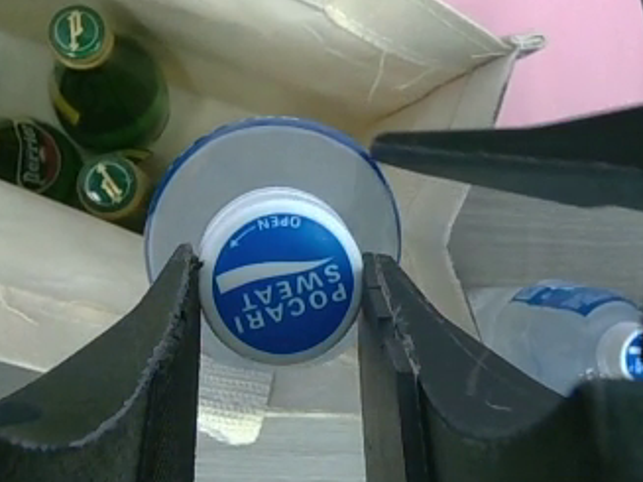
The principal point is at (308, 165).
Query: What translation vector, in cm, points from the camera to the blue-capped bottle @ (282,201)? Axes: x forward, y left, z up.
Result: [13.5, 0.5, -0.6]
